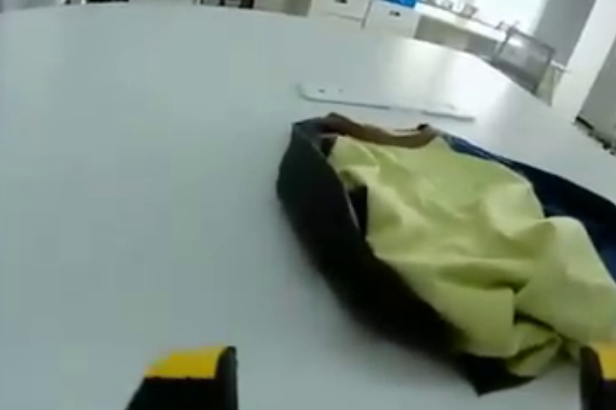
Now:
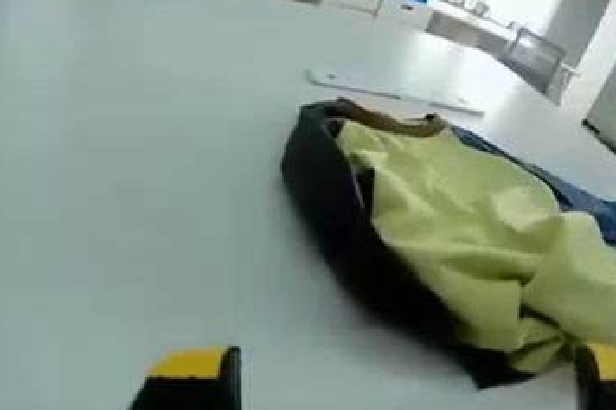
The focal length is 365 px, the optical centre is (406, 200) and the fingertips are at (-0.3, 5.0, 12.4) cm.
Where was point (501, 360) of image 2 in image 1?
[499, 366]
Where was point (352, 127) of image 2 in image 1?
[343, 142]
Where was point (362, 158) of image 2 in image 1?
[354, 174]
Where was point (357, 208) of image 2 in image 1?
[351, 225]
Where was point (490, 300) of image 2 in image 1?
[485, 308]
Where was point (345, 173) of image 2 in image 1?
[338, 190]
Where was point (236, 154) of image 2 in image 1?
[230, 175]
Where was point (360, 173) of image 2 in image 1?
[353, 190]
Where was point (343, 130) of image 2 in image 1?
[335, 147]
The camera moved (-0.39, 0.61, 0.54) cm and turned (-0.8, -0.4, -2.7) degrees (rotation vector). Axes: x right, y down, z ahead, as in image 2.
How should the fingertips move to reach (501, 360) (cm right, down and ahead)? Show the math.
Match in image 1: (499, 366)
Lens distortion: too large to triangulate
Estimated depth ≈ 21.0 cm
Right of the camera ≈ 6.0 cm
Down from the camera ≈ 10.2 cm
From the fingertips = (right, down, depth) - fingertips = (6.0, 10.2, 21.0) - (-0.3, 5.0, 12.4) = (6.3, 5.2, 8.6) cm
If I closed now, would that point be between the fingertips? no
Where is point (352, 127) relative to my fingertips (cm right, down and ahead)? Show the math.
Match in image 1: (343, 142)
Lens distortion: small
Corrected for the turn = (343, 142) rotated by (0.8, 0.4, 2.7) degrees = (348, 134)
Shift in y = 134 - 127 = 7 px, too small to triangulate
Estimated depth ≈ 34.0 cm
Right of the camera ≈ -5.2 cm
Down from the camera ≈ -6.9 cm
From the fingertips = (right, down, depth) - fingertips = (-5.2, -6.9, 34.0) - (-0.3, 5.0, 12.4) = (-4.9, -11.9, 21.6) cm
If I closed now, would that point be between the fingertips? no
